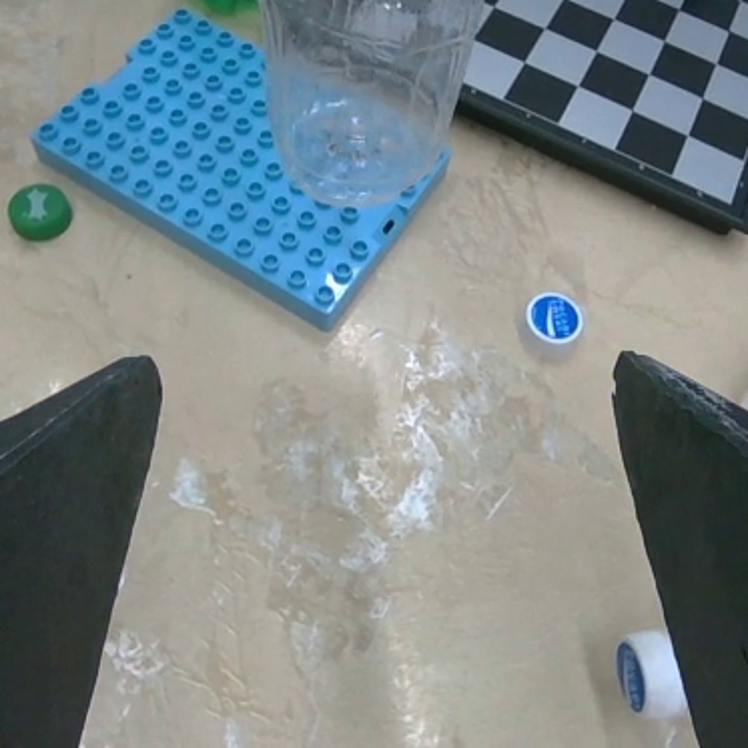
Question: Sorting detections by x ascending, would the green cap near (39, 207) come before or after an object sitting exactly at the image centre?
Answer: before

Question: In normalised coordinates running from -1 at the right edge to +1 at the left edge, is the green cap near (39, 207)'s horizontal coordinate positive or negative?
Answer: positive

